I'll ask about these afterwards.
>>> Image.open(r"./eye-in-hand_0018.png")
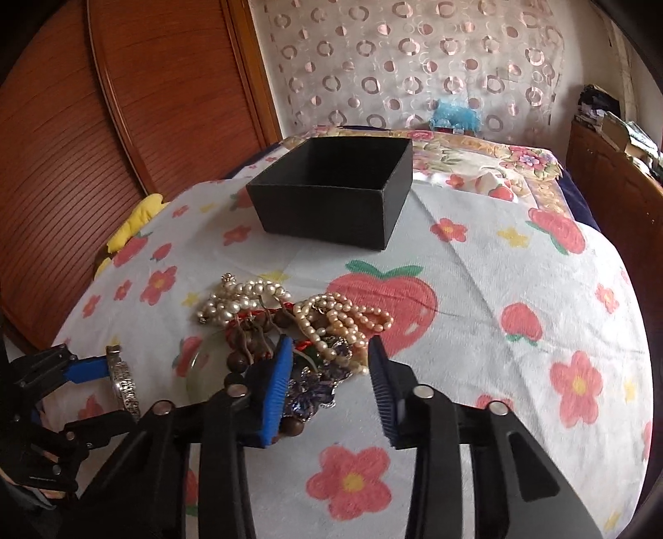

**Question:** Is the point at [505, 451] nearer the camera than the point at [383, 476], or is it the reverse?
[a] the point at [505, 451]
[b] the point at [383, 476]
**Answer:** a

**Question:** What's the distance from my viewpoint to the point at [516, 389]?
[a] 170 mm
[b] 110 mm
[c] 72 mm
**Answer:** b

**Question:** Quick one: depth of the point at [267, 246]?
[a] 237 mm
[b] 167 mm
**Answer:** a

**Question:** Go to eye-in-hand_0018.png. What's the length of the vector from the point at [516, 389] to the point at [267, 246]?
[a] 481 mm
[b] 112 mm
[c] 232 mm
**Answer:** c

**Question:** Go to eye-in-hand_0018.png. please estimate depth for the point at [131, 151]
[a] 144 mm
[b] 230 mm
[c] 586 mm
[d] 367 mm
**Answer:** c

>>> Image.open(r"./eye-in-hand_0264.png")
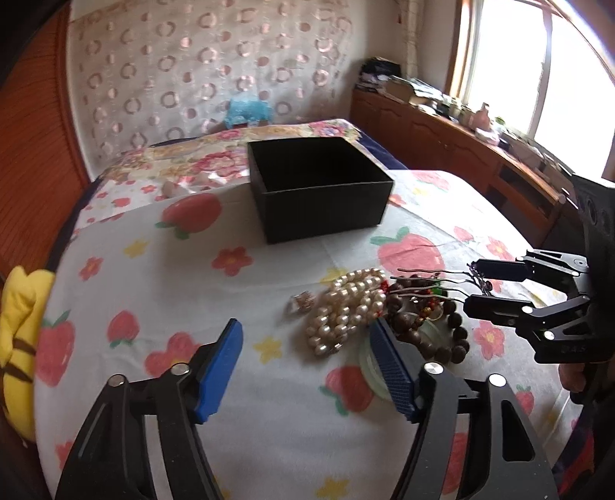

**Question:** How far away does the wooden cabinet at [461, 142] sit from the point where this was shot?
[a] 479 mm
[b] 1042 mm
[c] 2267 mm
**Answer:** b

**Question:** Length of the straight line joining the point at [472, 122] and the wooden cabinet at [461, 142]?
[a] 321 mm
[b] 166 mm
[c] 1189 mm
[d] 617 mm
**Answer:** a

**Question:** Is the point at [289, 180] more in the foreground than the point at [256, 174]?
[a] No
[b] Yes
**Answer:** a

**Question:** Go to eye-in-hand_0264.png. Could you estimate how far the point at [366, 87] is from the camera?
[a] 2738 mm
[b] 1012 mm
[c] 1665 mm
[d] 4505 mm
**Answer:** c

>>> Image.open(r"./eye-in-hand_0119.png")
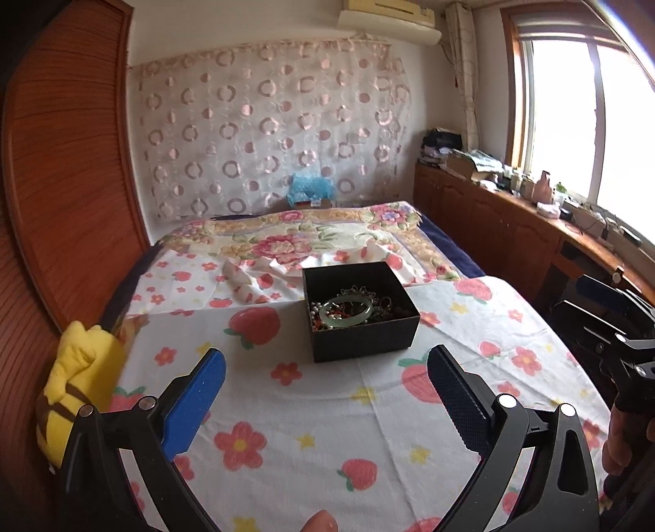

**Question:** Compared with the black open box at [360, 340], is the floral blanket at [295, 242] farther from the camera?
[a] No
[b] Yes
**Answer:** b

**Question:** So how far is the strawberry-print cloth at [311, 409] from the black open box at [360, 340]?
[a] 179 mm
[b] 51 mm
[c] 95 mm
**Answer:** c

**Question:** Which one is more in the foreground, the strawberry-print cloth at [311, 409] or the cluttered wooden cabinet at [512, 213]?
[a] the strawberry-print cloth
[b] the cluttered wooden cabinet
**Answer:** a

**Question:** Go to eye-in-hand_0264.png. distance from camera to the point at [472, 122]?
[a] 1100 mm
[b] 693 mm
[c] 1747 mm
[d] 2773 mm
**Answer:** a

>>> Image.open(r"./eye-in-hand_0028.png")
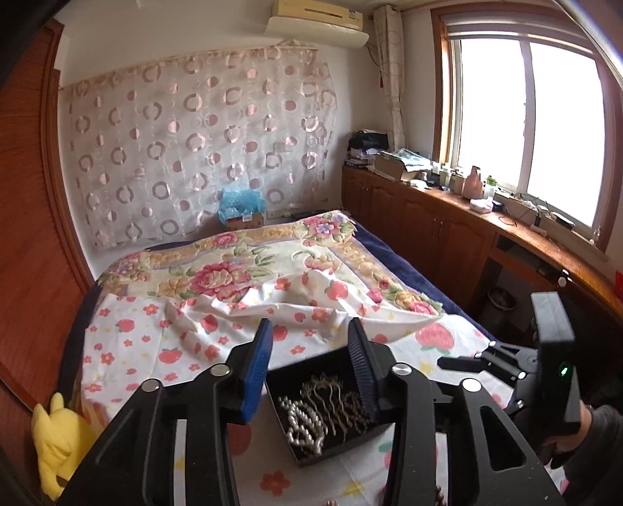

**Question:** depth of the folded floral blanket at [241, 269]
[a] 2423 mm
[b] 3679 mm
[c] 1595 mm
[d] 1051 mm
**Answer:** d

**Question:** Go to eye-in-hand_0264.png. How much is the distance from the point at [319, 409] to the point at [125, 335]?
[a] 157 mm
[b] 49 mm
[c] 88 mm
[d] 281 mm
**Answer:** a

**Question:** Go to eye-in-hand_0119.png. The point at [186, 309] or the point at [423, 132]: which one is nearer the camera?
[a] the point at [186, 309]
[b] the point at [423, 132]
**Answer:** a

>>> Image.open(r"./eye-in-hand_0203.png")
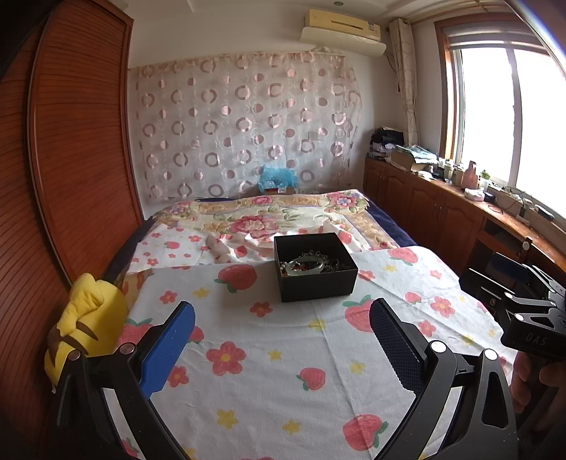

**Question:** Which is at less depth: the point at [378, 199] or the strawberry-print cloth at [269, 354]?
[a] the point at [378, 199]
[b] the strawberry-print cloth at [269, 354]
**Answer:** b

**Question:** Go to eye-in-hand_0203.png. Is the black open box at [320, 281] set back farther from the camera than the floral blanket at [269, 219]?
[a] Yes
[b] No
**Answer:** b

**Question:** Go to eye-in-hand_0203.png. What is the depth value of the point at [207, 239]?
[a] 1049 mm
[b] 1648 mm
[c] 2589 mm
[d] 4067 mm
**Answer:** a

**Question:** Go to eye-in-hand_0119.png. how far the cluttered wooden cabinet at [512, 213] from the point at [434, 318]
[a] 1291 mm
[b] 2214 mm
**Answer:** a

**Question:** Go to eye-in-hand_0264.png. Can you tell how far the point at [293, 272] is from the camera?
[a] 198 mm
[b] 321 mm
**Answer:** a

